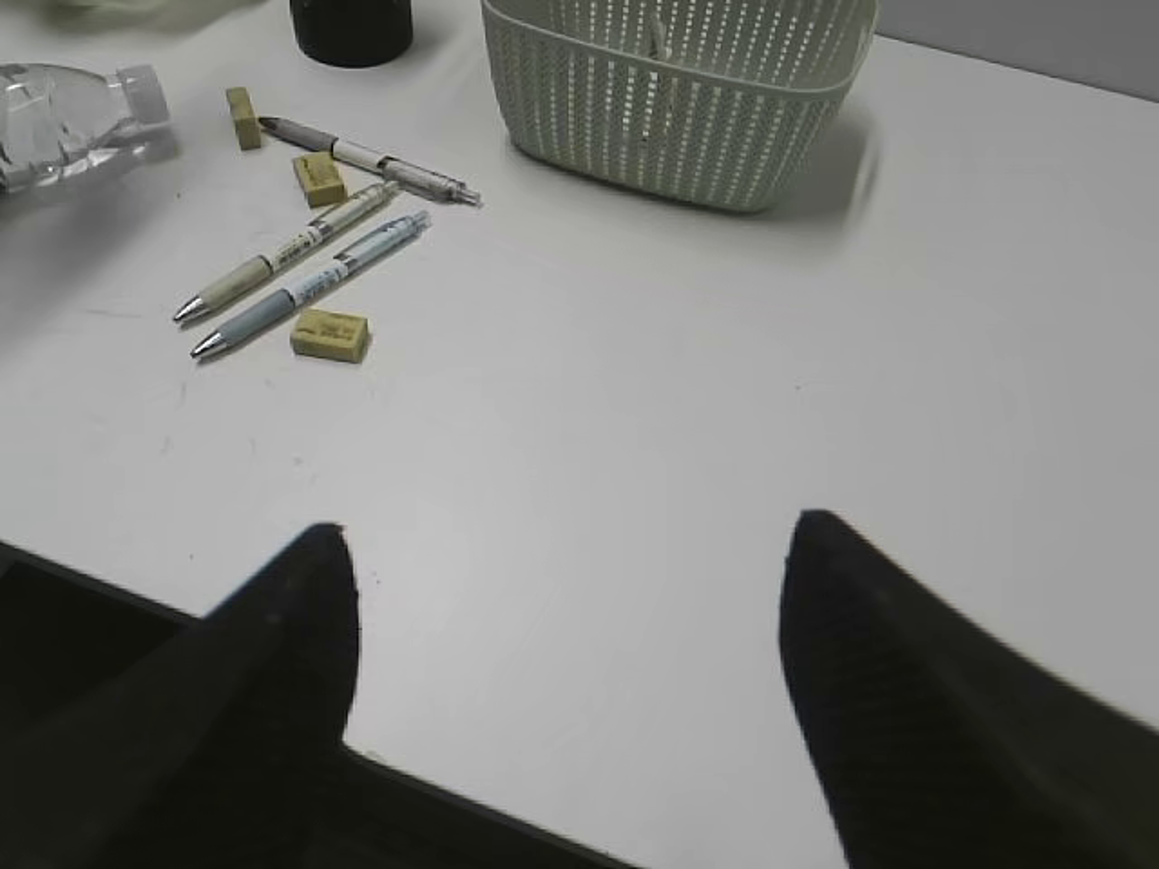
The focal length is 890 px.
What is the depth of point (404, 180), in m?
0.508
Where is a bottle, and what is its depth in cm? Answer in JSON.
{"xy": [66, 118], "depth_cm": 51.3}
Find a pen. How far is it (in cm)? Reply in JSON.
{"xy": [401, 230], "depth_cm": 47.8}
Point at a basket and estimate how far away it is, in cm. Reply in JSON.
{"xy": [694, 100], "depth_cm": 45.4}
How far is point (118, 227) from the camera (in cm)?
47.6
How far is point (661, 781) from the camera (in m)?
0.320
